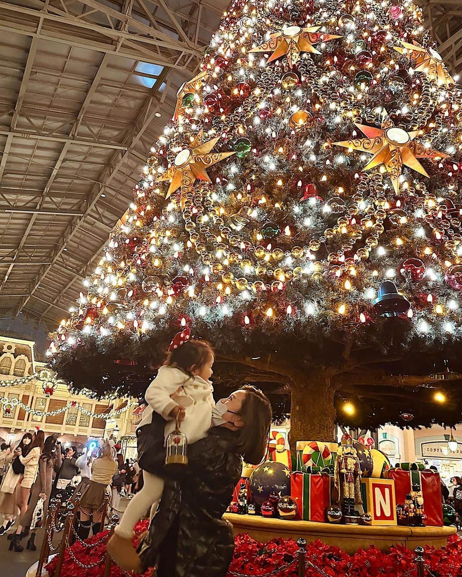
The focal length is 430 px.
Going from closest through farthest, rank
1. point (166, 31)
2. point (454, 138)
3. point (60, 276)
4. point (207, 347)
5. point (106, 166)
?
1. point (207, 347)
2. point (454, 138)
3. point (166, 31)
4. point (106, 166)
5. point (60, 276)

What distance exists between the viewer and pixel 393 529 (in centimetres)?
331

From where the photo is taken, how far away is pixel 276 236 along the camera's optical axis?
3.59 meters

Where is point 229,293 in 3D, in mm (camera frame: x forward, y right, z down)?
(3442, -14, 37)

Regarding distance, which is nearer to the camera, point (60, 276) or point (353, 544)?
point (353, 544)

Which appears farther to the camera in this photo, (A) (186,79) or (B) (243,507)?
(A) (186,79)

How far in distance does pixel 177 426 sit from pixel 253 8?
4.99 metres

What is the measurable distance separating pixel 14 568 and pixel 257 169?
5.45 meters

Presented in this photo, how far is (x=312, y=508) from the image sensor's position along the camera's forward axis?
3.32 metres

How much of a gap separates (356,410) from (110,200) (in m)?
11.7

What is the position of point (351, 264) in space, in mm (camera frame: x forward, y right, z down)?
(3283, 915, -179)

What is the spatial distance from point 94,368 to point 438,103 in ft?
14.4

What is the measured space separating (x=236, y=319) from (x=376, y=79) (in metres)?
2.74

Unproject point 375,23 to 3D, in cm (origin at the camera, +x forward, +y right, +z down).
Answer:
(459, 154, -283)

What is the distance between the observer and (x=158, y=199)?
15.7 feet

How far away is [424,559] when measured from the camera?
10.4 ft

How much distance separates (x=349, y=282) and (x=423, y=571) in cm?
199

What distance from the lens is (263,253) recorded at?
3459 millimetres

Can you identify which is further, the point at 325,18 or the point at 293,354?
the point at 325,18

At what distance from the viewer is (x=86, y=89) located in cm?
1056

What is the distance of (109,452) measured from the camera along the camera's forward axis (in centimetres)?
651

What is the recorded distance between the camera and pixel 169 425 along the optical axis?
2.80m

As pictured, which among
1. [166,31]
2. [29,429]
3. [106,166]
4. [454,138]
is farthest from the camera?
[29,429]
